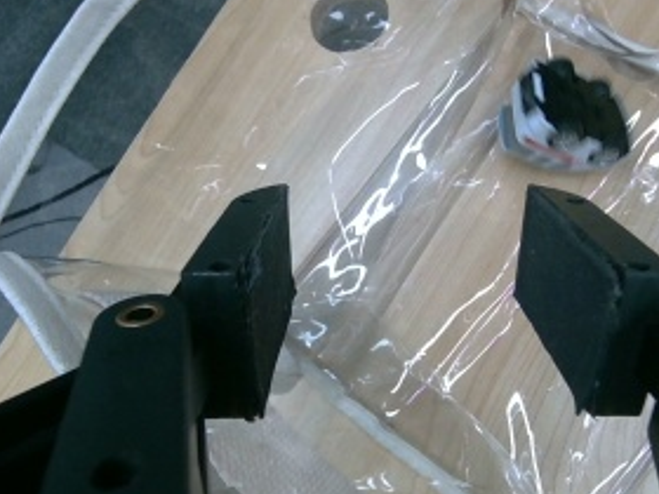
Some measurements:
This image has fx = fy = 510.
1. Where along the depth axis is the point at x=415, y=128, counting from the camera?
About 290 millimetres.
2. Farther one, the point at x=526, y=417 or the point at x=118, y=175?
That's the point at x=118, y=175.
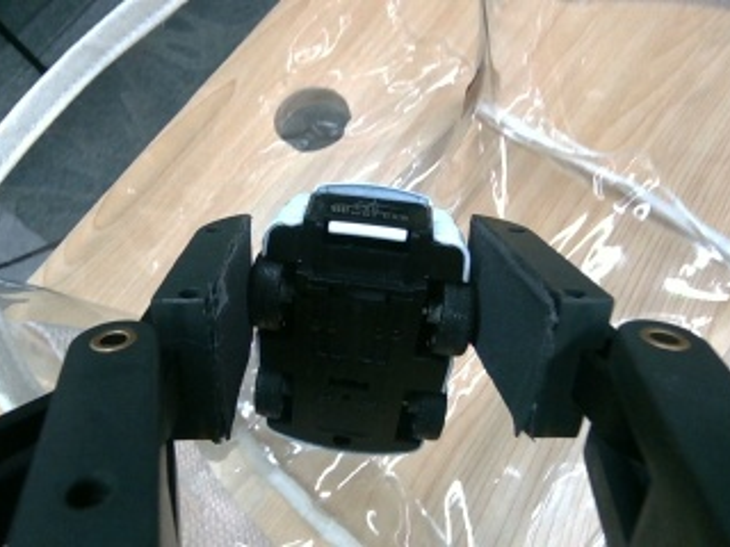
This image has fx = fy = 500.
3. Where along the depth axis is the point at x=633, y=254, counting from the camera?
About 280 millimetres.
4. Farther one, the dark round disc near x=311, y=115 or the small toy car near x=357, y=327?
That's the dark round disc.
